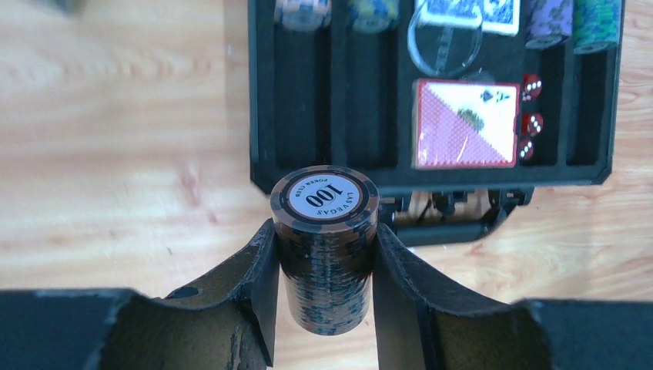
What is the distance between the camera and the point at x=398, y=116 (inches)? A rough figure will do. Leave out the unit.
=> 10
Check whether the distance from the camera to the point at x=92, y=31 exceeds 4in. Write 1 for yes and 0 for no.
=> 1
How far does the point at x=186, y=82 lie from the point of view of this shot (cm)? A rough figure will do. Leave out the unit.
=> 26
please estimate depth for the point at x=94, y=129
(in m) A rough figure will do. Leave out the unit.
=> 0.25
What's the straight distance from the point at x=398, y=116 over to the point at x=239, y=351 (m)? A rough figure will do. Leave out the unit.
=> 0.22
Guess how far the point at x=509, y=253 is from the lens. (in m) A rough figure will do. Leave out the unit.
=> 0.36
